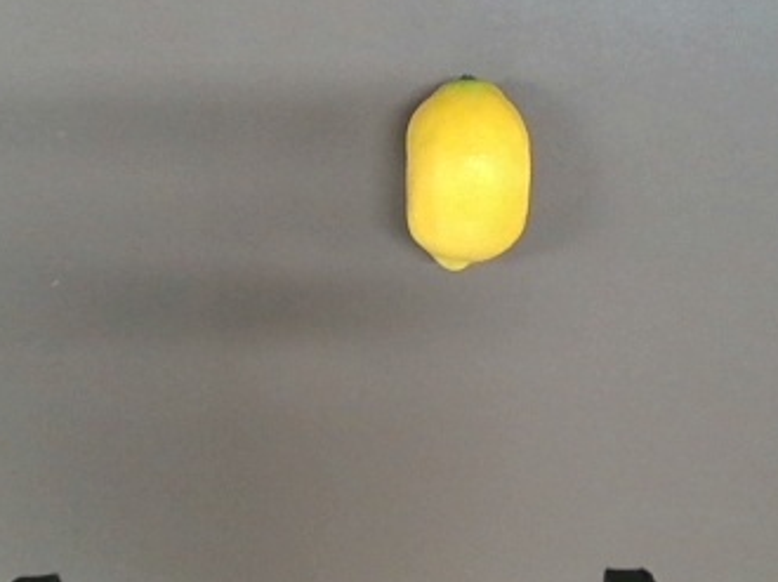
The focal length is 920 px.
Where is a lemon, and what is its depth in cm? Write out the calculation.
Location: (465, 140)
Edges: (467, 76), (467, 265)
Size in the image = 265 - 76 = 189 px
True size ≈ 8.7 cm
Distance from the camera = focal length × true size / size in the image = 920 × 8.7 / 189 = 42.3 cm
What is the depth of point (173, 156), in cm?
47.5
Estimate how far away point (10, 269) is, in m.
0.500
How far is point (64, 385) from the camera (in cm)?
51.7
